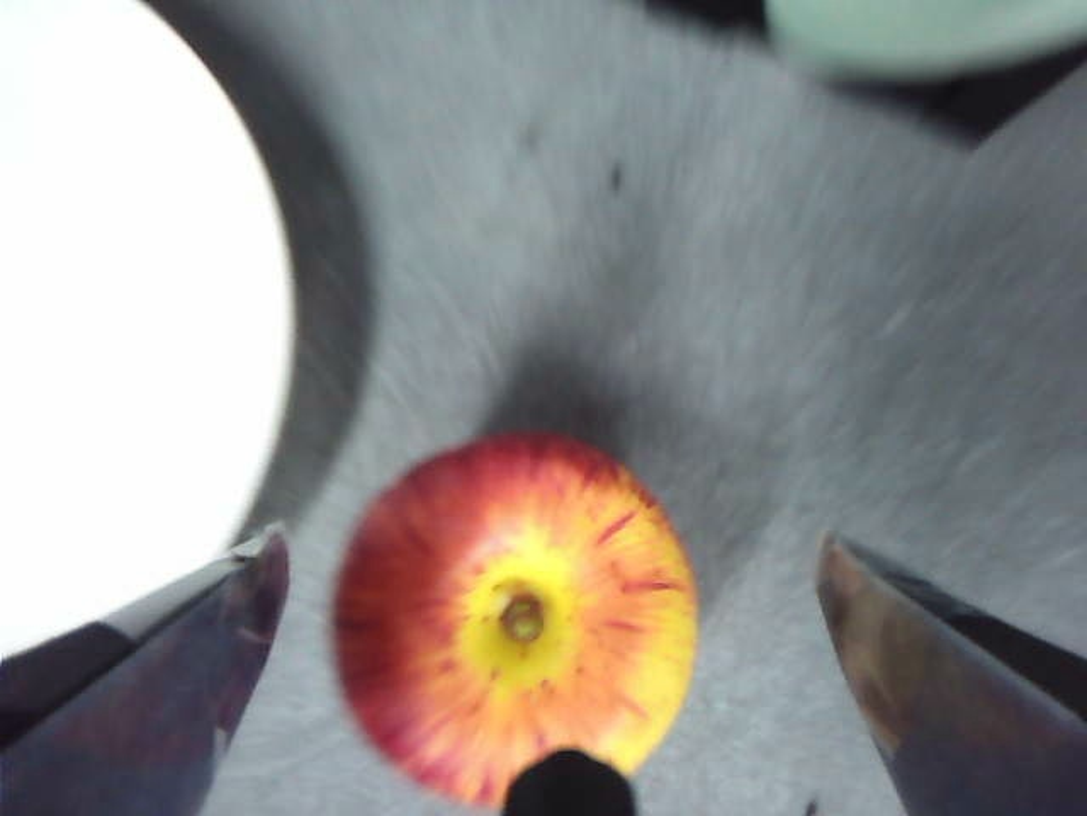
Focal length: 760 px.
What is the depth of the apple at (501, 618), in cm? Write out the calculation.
Real span ≈ 6.5 cm
Edge pixels: (337, 658), (692, 573)
Span in pixels = sqrt((692 - 337)^2 + (658 - 573)^2) = 365 px
Distance from the camera = focal length * real span / span in pixels = 760 * 6.5 / 365 = 13.5 cm
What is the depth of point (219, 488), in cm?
17.7
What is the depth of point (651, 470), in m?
0.195
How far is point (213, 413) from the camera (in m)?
0.184
